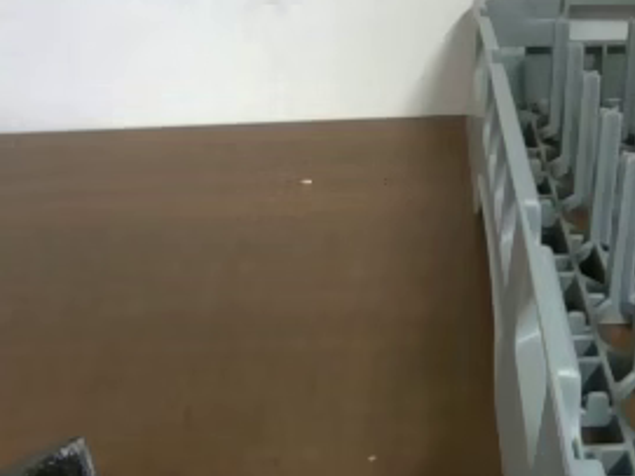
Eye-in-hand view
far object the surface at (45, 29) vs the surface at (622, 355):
surface at (45, 29)
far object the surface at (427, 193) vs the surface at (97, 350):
surface at (427, 193)
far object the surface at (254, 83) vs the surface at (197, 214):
surface at (254, 83)
